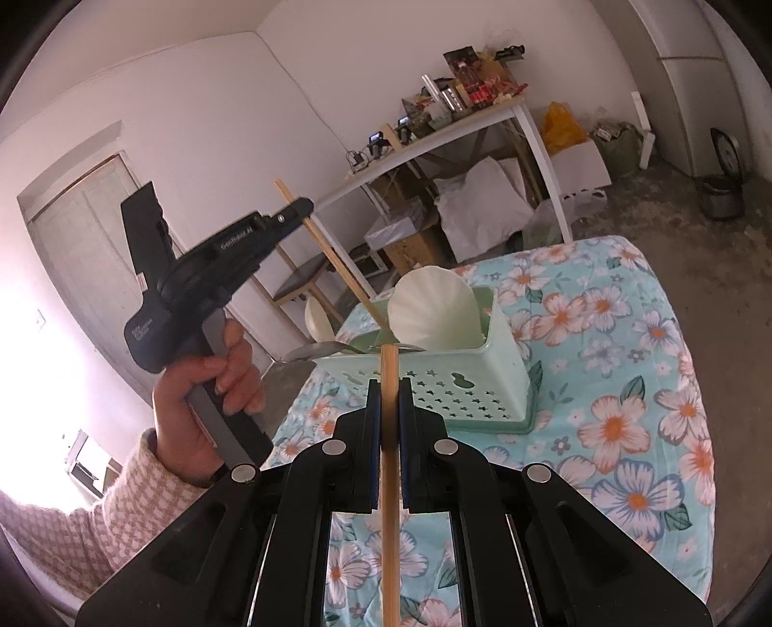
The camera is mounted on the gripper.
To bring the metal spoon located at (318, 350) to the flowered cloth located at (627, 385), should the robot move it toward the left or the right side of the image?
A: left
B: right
B
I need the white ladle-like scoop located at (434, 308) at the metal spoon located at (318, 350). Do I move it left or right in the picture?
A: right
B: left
B
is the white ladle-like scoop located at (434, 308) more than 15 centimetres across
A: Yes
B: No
B
